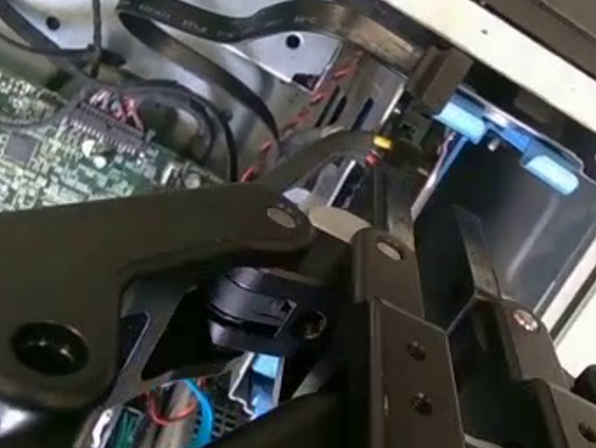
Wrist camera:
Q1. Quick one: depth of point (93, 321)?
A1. about 7.8 centimeters

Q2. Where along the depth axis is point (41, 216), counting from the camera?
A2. about 9.0 centimeters

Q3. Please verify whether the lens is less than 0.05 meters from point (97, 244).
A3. nope

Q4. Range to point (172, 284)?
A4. about 9.5 centimeters

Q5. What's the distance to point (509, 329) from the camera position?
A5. about 11.6 centimeters

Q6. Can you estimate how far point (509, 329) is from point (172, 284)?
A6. about 5.8 centimeters

